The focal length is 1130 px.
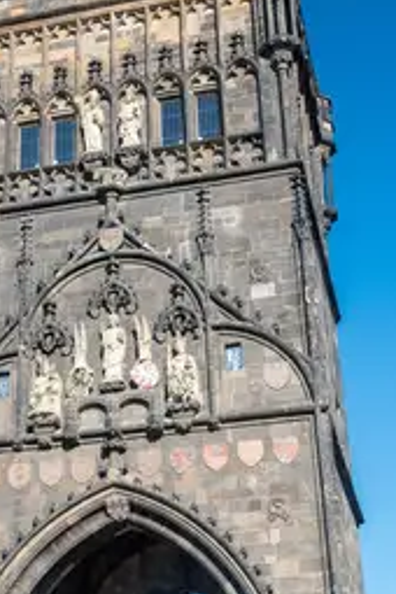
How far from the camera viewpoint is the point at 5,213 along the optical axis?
2134 centimetres

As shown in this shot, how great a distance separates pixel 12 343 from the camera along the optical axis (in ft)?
65.4

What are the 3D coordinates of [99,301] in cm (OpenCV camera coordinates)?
(-174, 8, 1988)

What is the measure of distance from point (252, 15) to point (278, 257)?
5.41m

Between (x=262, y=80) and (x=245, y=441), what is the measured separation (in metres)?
7.11

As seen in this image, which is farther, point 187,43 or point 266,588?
point 187,43

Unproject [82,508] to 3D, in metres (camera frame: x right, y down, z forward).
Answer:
(-1.86, 3.42, 18.09)

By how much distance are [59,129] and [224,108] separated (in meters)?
3.37

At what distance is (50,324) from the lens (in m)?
19.9

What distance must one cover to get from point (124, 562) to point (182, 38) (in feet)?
34.3

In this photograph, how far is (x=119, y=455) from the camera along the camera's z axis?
18.4 m

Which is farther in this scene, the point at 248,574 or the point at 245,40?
the point at 245,40

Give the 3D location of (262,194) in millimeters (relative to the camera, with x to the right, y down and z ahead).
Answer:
(1123, -1809, 20274)

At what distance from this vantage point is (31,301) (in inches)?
797

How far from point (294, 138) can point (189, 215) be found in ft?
7.78

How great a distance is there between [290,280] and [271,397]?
2172 millimetres

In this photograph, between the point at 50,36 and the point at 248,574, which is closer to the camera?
the point at 248,574

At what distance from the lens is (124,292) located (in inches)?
782

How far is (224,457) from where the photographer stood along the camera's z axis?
18134 mm

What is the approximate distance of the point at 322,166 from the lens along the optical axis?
88.8 feet

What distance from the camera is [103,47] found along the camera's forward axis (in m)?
22.9
